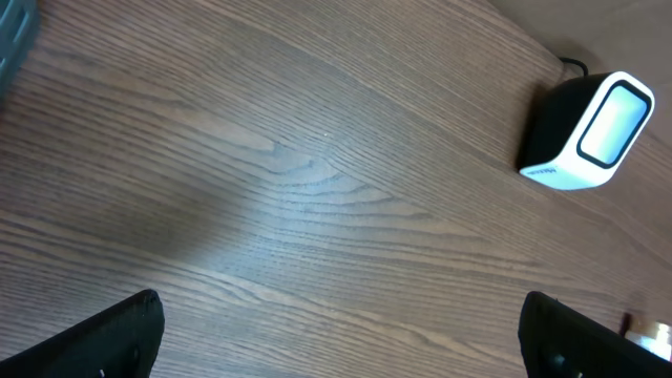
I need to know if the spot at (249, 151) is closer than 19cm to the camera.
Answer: no
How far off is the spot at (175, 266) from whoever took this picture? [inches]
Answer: 10.9in
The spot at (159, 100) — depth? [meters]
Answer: 0.268m
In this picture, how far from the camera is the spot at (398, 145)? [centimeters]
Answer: 35.2cm
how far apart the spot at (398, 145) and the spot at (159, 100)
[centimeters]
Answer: 22.2cm
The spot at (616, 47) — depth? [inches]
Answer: 15.5in
